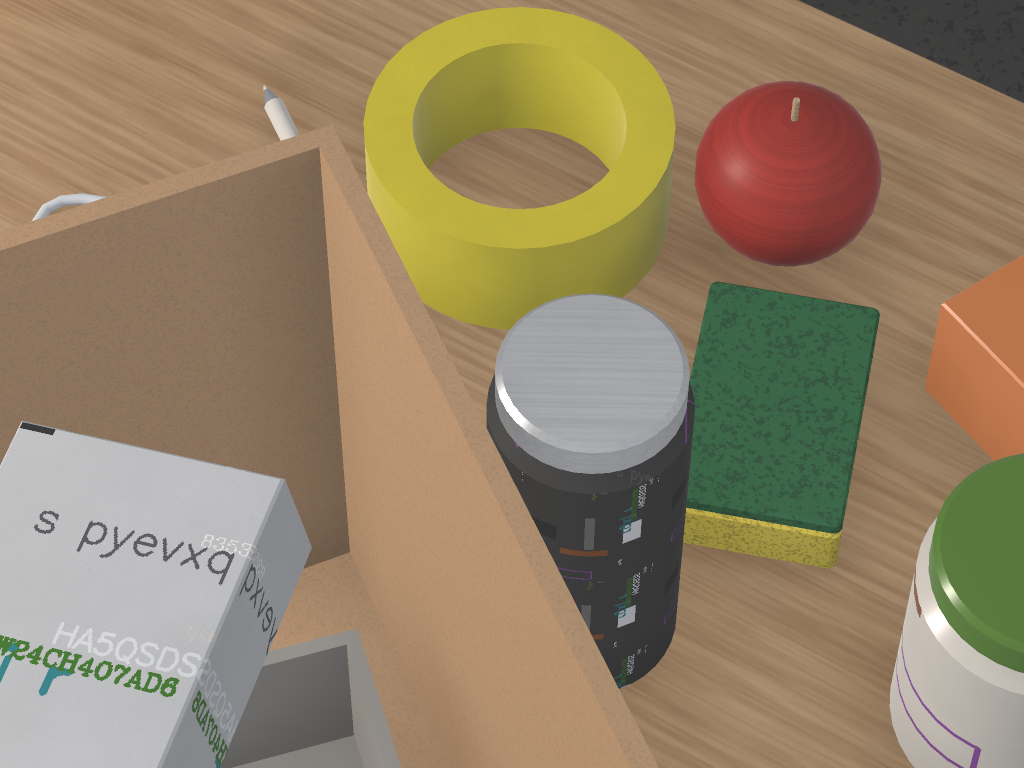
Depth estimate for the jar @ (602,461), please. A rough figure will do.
Roughly 92 centimetres.

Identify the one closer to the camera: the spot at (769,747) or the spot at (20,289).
The spot at (20,289) is closest.

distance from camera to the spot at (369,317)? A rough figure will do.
Somewhere near 90 centimetres.

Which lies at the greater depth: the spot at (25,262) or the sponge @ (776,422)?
The sponge @ (776,422), I'd say.

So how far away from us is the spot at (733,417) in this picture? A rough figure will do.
Roughly 106 centimetres from the viewpoint.

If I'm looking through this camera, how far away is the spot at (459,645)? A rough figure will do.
I'd say 93 centimetres.

